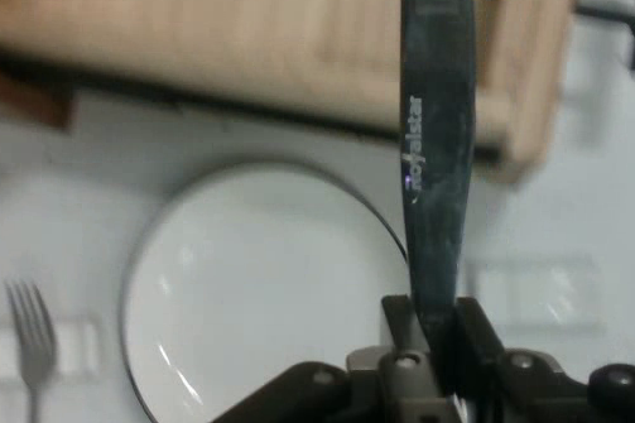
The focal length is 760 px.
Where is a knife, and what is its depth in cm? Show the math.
Location: (437, 139)
Opposite edges: (400, 130), (475, 130)
Size in pixels = 475 - 400 = 75 px
Real size ~ 1.6 cm
Depth = focal length * real size / size in pixels = 760 * 1.6 / 75 = 16.2 cm
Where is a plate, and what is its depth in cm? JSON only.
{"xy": [268, 293], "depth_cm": 46.5}
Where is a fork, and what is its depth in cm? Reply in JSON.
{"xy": [30, 369], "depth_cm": 47.8}
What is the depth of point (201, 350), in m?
0.463
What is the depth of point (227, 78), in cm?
38.1
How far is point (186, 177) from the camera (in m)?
0.483
